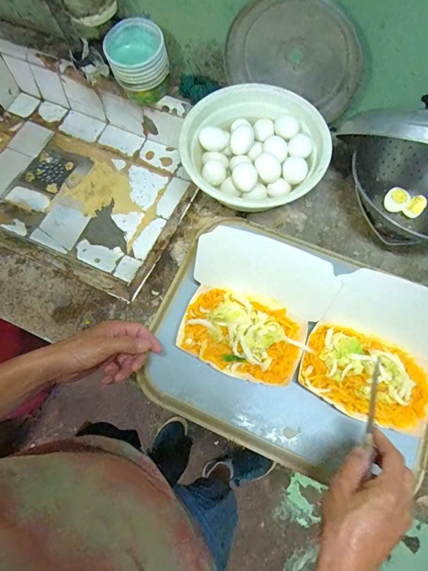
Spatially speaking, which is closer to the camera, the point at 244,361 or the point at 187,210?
the point at 244,361

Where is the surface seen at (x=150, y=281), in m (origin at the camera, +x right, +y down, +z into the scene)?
(-0.111, -0.008, 0.582)

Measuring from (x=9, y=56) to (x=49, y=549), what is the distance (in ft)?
3.127

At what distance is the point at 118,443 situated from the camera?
418 mm

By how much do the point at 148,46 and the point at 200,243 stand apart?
1.578ft

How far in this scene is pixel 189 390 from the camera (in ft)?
1.684

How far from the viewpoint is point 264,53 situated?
1.945ft

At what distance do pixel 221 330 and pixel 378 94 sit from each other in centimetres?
48.4

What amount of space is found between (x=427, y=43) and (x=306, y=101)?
188 mm

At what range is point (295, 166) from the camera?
23.19 inches

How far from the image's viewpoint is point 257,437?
0.483m

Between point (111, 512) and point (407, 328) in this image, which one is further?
point (407, 328)

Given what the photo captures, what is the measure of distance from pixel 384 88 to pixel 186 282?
18.41 inches

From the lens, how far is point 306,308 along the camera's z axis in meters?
0.496

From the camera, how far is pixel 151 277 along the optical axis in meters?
0.584

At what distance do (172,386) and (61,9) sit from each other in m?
0.632

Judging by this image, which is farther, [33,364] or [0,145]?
[0,145]

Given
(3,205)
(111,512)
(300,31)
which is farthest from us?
(3,205)

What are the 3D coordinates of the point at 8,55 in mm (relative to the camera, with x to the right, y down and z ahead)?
(-469, -524, 759)

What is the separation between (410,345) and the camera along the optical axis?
1.559 feet

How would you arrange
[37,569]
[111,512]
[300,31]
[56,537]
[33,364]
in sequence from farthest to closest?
[300,31], [33,364], [111,512], [56,537], [37,569]

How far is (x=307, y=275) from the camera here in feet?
1.533

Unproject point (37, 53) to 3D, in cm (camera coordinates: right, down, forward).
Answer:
(-40.3, -53.1, 76.0)
